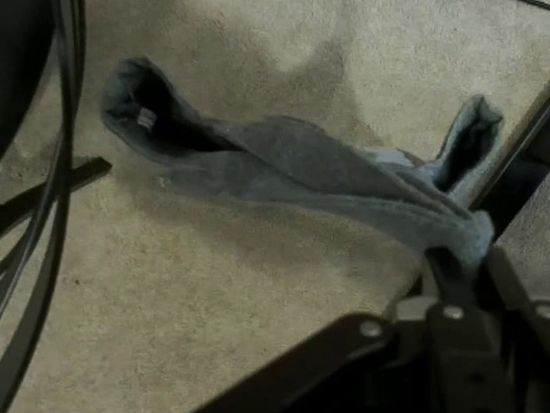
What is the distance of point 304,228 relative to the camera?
3.770ft

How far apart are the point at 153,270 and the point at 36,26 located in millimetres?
622

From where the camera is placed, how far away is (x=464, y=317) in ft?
0.393

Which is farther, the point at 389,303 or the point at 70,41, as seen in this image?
the point at 389,303

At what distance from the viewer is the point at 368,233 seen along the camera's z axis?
115.4 centimetres

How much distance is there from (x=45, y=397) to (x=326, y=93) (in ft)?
2.668

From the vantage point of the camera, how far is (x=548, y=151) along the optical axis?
0.962 meters

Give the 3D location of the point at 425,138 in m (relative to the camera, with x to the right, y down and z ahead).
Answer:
(0.284, -0.129, 1.099)

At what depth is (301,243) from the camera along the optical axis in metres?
1.158

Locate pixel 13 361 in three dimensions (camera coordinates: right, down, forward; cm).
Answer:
(-11.0, 6.7, 27.0)

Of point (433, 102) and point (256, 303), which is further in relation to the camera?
point (256, 303)

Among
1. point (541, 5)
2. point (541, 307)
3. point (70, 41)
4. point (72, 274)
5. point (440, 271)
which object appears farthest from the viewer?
point (72, 274)

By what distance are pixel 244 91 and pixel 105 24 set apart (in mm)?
240

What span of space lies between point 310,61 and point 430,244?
92.6 centimetres

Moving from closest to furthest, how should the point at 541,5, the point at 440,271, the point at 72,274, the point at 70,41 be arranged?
the point at 440,271 < the point at 70,41 < the point at 541,5 < the point at 72,274

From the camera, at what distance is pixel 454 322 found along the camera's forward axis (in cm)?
11.8

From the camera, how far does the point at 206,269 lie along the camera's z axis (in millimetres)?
1169

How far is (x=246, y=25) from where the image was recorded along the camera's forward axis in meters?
1.034

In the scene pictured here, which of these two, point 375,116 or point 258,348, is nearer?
point 375,116

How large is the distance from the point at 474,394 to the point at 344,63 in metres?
1.012

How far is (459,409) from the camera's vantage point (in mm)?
85

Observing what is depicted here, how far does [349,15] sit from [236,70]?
216 millimetres

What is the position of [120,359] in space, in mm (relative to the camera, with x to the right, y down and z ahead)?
(-302, 303, 1222)
